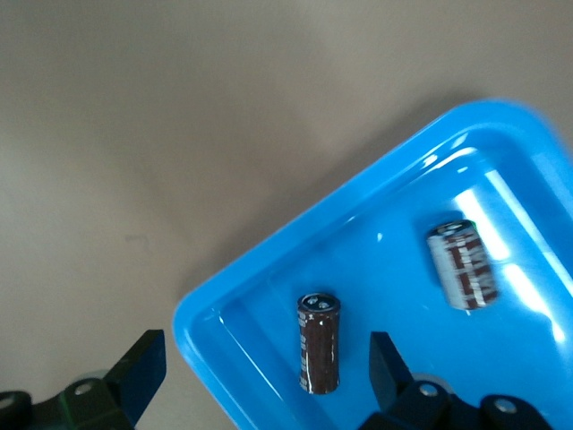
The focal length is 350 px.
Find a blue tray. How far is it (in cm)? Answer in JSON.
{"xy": [488, 165], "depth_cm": 20.3}
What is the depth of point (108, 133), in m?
0.26
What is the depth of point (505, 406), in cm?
9.4
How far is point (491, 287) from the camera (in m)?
0.20
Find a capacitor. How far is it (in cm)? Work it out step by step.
Position in the image: (319, 308)
Edge pixels: (318, 293), (318, 393)
Apparent size = 393 - 293 = 100 px
Actual size ≈ 6.7 cm
Distance = focal length · actual size / apparent size = 350 · 6.7 / 100 = 23.4 cm
